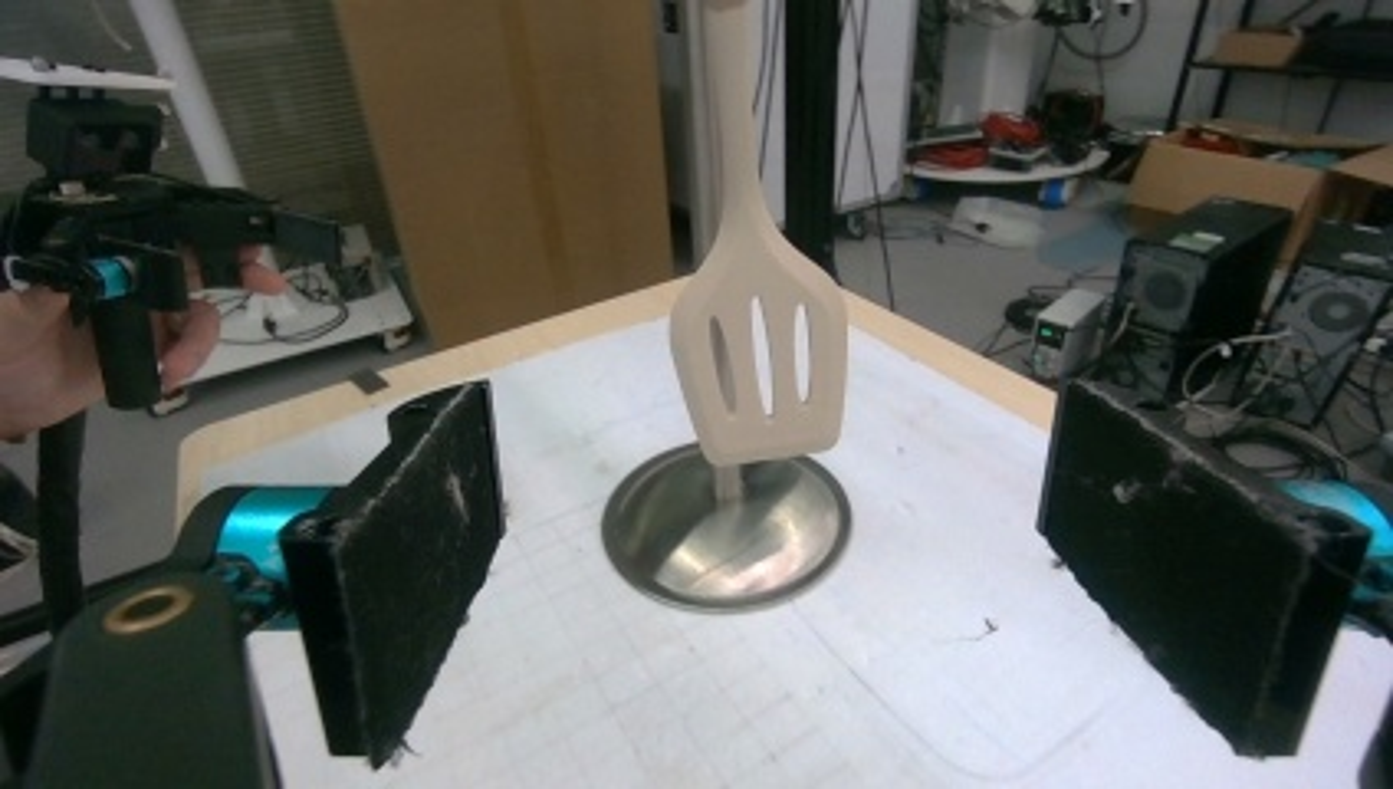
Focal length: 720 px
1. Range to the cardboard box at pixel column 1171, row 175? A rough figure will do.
225 cm
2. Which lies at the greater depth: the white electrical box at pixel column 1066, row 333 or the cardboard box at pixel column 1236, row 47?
the cardboard box
